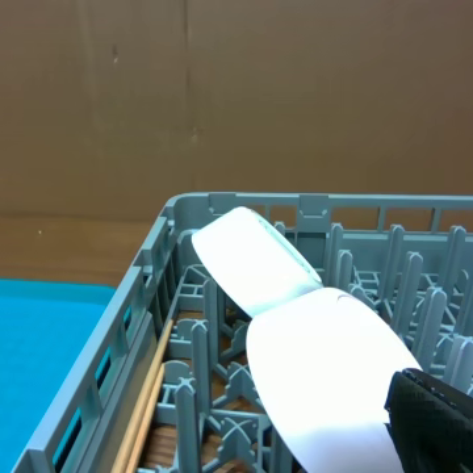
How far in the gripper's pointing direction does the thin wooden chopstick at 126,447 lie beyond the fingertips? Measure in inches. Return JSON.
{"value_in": 4.6}

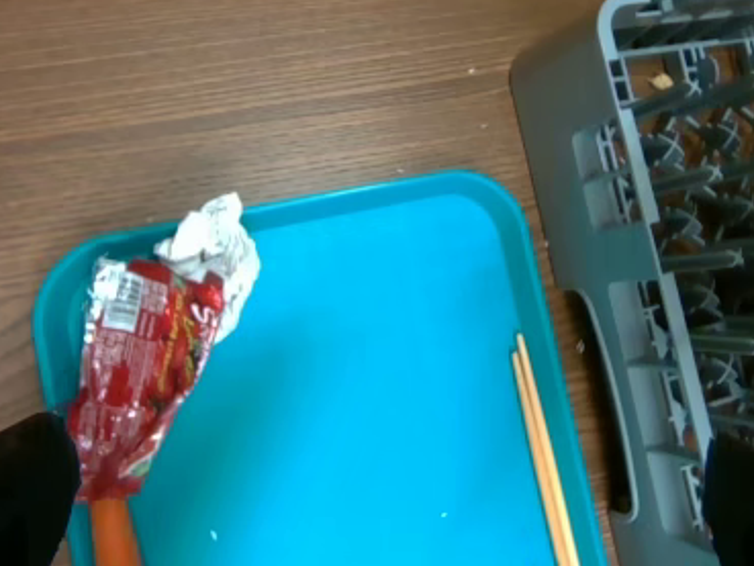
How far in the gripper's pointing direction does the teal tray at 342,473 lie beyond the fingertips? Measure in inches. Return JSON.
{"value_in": 8.8}

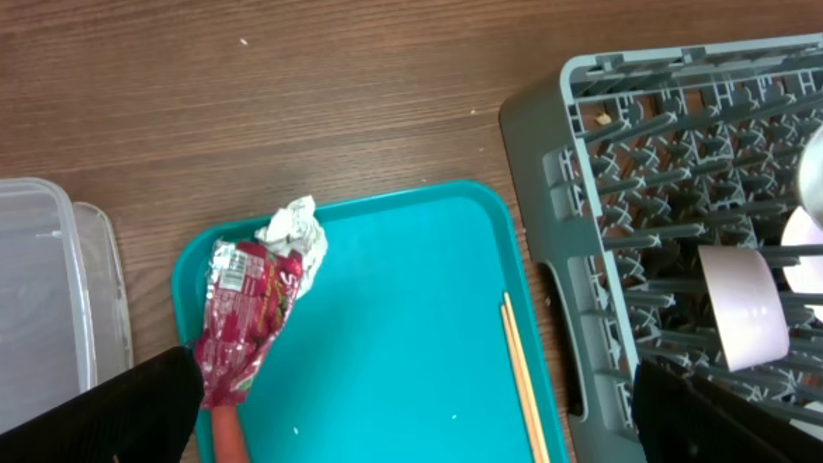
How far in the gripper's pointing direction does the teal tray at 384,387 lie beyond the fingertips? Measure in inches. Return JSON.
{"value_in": 8.8}

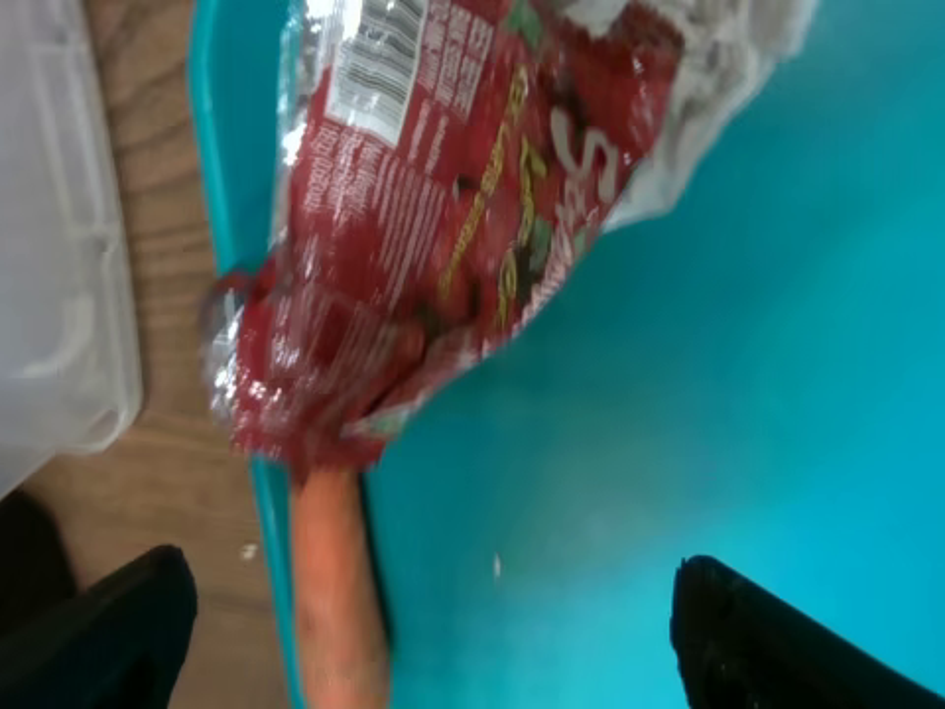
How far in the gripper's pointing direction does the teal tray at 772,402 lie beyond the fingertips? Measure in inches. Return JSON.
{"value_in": 2.6}

